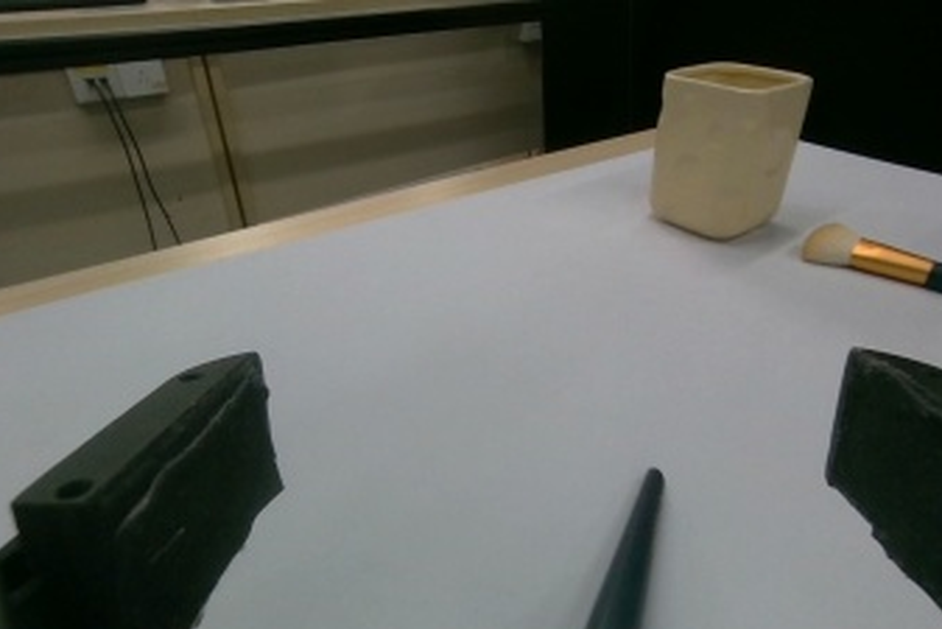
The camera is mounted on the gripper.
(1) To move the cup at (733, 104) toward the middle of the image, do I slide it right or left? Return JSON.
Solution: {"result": "left"}
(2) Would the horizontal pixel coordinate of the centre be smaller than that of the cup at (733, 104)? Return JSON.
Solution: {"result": "yes"}
